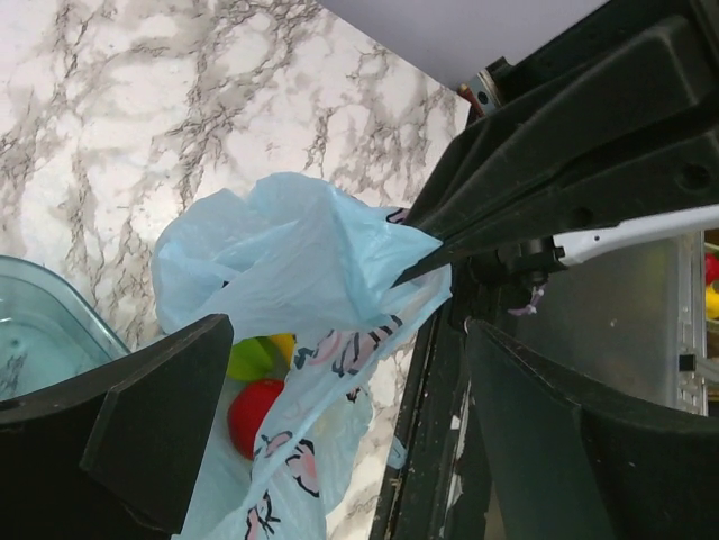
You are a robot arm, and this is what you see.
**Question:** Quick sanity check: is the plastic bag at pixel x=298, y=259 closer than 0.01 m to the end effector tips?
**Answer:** nope

